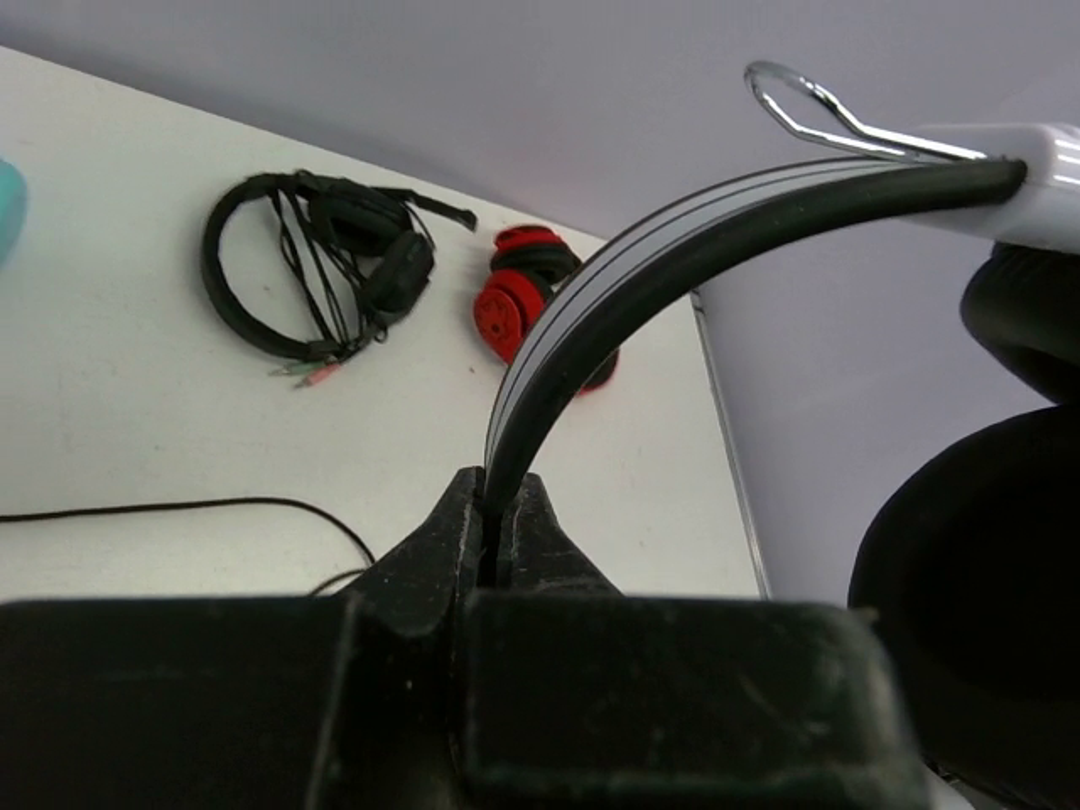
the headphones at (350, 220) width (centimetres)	17.9
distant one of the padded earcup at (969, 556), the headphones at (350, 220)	headphones
